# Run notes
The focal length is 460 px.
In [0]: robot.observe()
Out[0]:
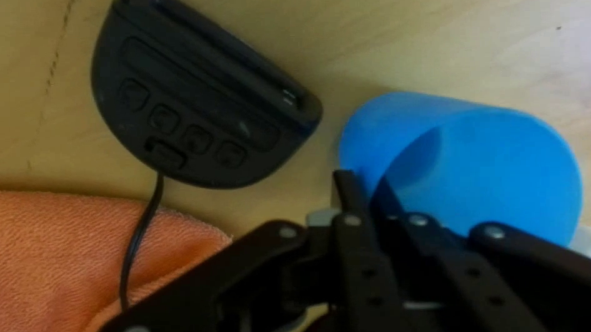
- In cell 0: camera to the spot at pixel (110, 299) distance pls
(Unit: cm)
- The spot at pixel (110, 299) sits 22.8 cm from the camera.
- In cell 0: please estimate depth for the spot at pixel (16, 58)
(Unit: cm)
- Judging by eye, the spot at pixel (16, 58) is 20.9 cm from the camera.
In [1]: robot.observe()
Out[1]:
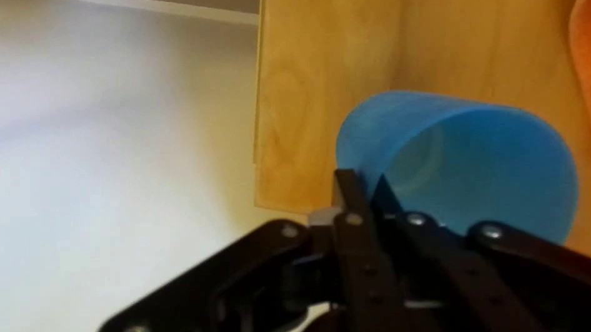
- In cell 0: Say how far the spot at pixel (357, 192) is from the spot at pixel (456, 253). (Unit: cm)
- The spot at pixel (357, 192) and the spot at pixel (456, 253) sit about 4.6 cm from each other.
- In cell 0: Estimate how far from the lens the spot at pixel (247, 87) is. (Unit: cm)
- The z-distance from the camera to the spot at pixel (247, 87) is 18.3 cm.
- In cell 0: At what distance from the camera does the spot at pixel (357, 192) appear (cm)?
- The estimated depth of the spot at pixel (357, 192) from the camera is 14.9 cm.
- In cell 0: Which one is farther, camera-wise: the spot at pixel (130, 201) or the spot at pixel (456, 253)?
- Measured from the camera, the farther of the spot at pixel (130, 201) and the spot at pixel (456, 253) is the spot at pixel (130, 201).
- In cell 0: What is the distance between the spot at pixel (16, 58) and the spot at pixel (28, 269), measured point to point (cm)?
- Going straight from the spot at pixel (16, 58) to the spot at pixel (28, 269) covers 10.1 cm.
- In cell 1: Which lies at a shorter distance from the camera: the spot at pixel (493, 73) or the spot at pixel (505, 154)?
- Of the spot at pixel (505, 154) and the spot at pixel (493, 73), the one nearer the lens is the spot at pixel (505, 154).
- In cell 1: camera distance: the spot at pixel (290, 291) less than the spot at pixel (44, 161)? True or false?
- true
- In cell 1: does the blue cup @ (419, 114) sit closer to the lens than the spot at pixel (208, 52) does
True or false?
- true
